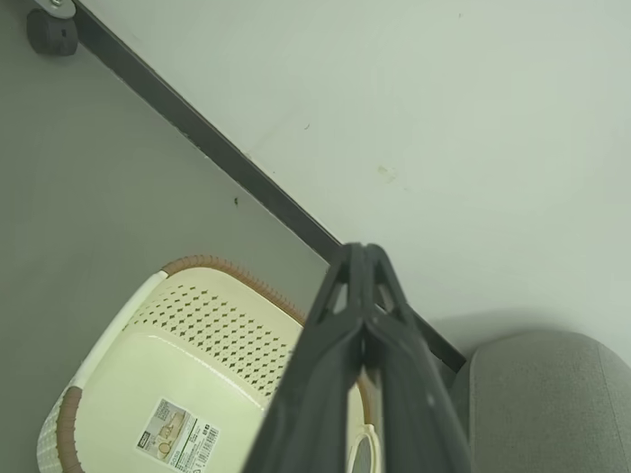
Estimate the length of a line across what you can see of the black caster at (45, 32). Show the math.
Real size: about 6.4 cm
Edge pixels: (26, 32), (76, 32)
Apparent size = 76 - 26 = 50 px
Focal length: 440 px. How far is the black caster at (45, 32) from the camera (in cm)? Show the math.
Depth = focal length * real size / apparent size = 440 * 6.4 / 50 = 56.3 cm
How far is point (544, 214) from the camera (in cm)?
64.8
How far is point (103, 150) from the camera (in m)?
0.56
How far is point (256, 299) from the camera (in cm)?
48.0
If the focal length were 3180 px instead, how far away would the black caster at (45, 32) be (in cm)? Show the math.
Depth = focal length * real size / apparent size = 3180 * 6.4 / 50 = 407.0 cm
